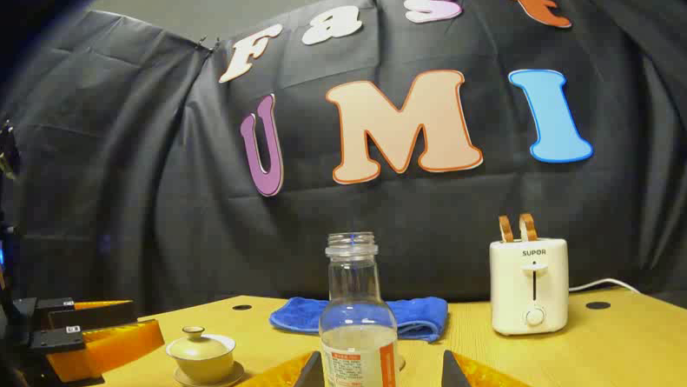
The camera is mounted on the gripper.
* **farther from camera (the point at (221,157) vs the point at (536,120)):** The point at (221,157).
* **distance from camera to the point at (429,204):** 57.0 cm.
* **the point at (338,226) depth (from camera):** 67.4 cm.
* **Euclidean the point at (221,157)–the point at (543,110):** 94.9 cm.
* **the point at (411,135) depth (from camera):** 60.1 cm.
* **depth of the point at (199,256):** 89.4 cm.
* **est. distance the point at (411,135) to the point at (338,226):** 30.1 cm.
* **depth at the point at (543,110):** 46.7 cm.
